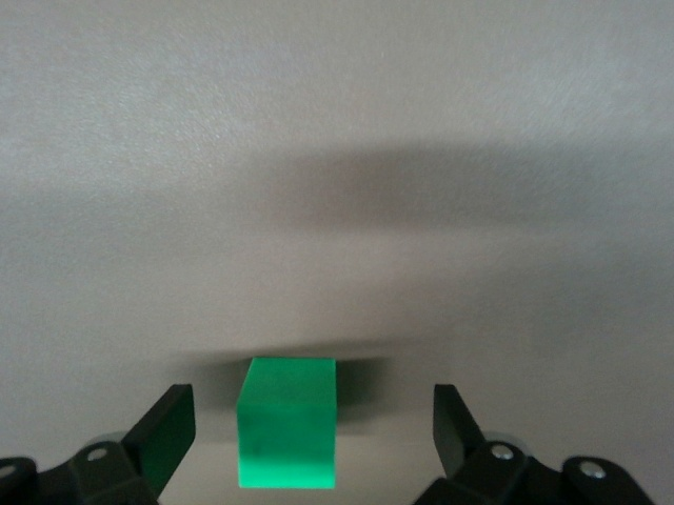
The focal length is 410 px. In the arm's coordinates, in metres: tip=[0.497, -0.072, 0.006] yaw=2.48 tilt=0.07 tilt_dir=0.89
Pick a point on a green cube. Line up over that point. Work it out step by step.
Green cube: at (286, 423)
Spot straight below the gripper: (314, 411)
Gap right in the picture: about -0.007 m
Gap up in the picture: about 0.014 m, ignoring height (the point only appears below the landing spot because of the viewpoint)
Picture right, in the arm's axes = (cos(yaw), sin(yaw)) = (cos(2.48), sin(2.48)) = (-0.789, 0.614)
Picture up, in the arm's axes = (-sin(yaw), cos(yaw)) = (-0.614, -0.789)
Move = gap right * picture right + gap up * picture up = -0.007 * (-0.789, 0.614) + 0.014 * (-0.614, -0.789) = (-0.003, -0.015) m
Target = tip + move = (0.497, -0.072) + (-0.003, -0.015) = (0.494, -0.087) m
Length of the move = sqrt((-0.003)^2 + (-0.015)^2) = 0.015 m
Already lined up (within 0.02 m)? 0.015 < 0.02, so yes
